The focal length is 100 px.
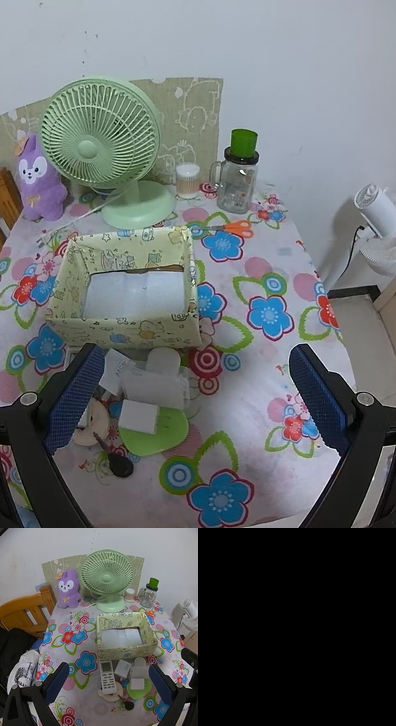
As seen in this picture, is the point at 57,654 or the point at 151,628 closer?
the point at 151,628

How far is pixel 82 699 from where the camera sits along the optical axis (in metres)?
0.257

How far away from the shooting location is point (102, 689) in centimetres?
27.2

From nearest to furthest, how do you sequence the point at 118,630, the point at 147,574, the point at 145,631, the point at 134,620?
the point at 145,631 < the point at 134,620 < the point at 118,630 < the point at 147,574

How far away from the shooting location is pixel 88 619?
0.494m

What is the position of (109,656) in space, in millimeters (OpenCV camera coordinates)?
(34, 92, 301)

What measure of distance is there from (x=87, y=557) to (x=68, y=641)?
13.66 inches

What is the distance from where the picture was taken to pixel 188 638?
100.5 cm

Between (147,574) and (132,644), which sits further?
(147,574)

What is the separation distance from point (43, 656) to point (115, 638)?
12.76 inches

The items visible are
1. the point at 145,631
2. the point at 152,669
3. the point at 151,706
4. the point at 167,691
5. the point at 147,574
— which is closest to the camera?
the point at 167,691

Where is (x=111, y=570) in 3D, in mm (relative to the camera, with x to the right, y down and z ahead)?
(39, -202, 309)

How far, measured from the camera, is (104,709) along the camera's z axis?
0.762 feet

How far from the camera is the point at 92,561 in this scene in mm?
296

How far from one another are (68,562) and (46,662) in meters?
0.512

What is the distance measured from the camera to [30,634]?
0.772 m

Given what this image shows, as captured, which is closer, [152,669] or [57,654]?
[152,669]

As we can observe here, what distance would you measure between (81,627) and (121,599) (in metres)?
0.296

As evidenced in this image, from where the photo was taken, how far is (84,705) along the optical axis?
0.800 ft

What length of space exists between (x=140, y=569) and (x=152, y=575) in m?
0.097

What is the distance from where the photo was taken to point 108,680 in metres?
0.274

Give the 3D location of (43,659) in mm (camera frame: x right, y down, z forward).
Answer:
(-240, 131, 355)

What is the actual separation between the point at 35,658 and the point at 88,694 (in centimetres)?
46.1
